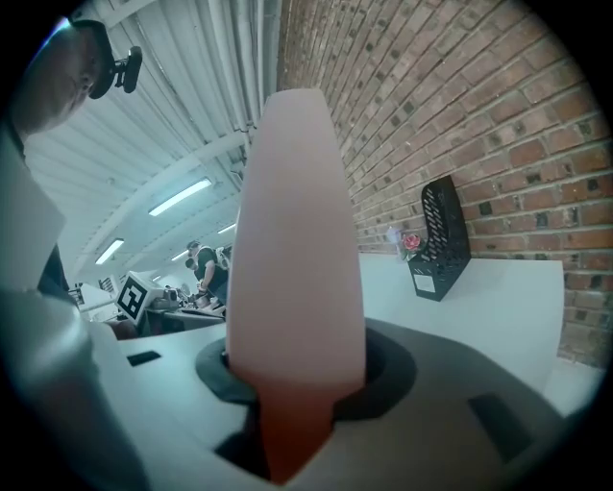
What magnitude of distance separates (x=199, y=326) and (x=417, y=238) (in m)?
0.702

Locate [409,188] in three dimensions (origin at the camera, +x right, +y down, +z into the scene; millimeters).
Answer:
(436, -237, 512)

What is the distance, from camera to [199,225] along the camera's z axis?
11.418 ft

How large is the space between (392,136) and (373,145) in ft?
0.399

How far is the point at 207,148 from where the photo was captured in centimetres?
155.2

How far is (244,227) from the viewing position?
6.5cm

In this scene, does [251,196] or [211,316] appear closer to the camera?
[251,196]

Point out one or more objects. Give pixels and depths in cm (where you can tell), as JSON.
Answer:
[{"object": "file holder", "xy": [442, 239]}, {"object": "folder", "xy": [297, 250], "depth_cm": 6.7}]

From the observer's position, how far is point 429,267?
1.027ft

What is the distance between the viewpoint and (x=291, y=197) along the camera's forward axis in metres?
0.073

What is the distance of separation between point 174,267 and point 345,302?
208.07 inches

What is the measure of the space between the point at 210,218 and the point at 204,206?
0.488 meters

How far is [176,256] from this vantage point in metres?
3.434

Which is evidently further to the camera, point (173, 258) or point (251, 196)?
point (173, 258)

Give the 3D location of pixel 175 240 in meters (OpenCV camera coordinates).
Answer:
(-3.752, -0.121, 3.309)

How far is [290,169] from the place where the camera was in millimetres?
77

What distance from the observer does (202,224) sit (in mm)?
3528

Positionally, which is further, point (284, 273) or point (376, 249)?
point (376, 249)
